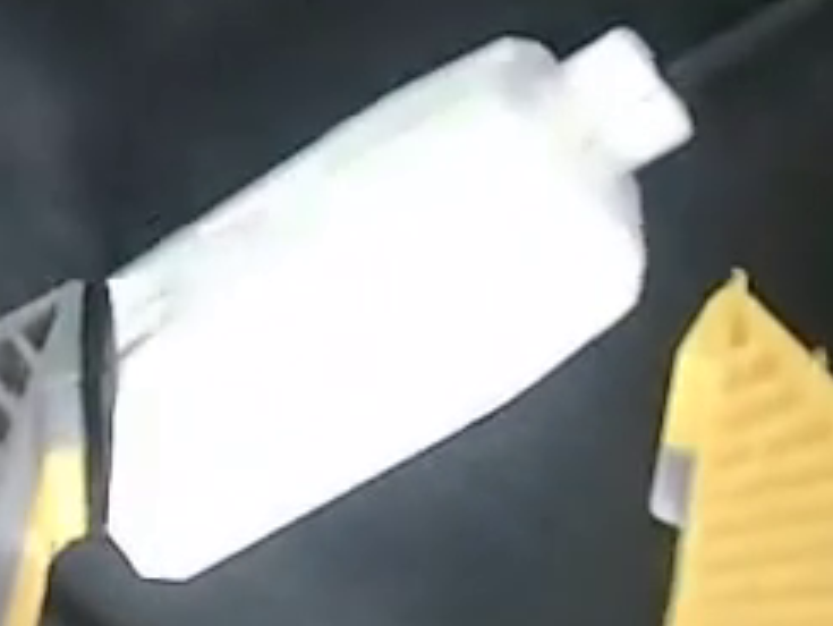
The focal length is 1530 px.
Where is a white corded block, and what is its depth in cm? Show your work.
Position in the image: (368, 301)
Opposite edges: (113, 454), (678, 107)
Apparent span = sqrt((678 - 113)^2 + (454 - 107)^2) = 663 px
Physical span ≈ 5.6 cm
Distance from the camera = focal length * physical span / apparent span = 1530 * 5.6 / 663 = 12.9 cm
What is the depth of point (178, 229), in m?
0.143
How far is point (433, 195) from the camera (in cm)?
12.3
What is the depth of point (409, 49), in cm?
13.5
